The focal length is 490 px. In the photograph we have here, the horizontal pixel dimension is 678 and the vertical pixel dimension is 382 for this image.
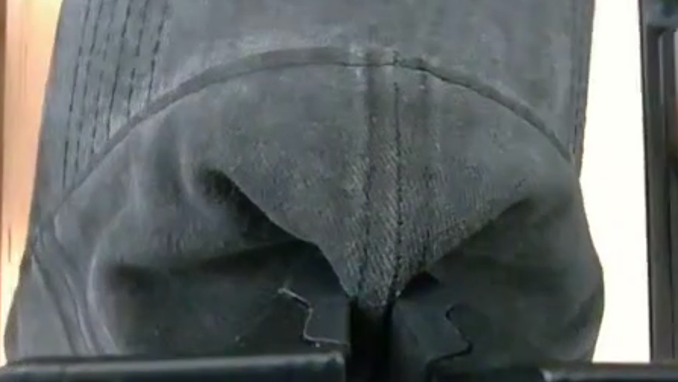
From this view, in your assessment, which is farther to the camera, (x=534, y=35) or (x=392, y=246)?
(x=534, y=35)

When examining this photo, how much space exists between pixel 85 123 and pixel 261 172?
4.2 centimetres

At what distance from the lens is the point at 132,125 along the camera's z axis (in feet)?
0.29

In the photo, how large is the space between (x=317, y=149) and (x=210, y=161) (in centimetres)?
1.8

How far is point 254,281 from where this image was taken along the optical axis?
8.5cm

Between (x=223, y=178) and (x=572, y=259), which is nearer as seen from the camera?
(x=223, y=178)

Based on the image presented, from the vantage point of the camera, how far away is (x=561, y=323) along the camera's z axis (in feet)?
0.34

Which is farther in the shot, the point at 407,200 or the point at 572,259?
the point at 572,259

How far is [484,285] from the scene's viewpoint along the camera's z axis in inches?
3.64

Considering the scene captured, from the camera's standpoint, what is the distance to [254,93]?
0.08 metres

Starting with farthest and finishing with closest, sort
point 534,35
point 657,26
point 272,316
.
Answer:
point 657,26
point 534,35
point 272,316

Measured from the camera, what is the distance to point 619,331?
0.27 metres

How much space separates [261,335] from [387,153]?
33 millimetres

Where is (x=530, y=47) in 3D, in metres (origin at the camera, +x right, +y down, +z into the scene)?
(0.038, -0.029, 0.098)

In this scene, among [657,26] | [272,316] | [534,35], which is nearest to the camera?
[272,316]

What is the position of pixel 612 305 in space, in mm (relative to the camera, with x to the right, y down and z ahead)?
(146, 61, 267)

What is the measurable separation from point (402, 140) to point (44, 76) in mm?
192

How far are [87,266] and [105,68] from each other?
0.04 meters

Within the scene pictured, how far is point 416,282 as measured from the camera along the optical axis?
8.1 centimetres

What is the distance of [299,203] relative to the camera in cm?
7.6

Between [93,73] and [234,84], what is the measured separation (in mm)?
34

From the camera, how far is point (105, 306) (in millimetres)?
93

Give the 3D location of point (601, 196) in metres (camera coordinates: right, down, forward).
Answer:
(0.140, 0.003, 0.266)
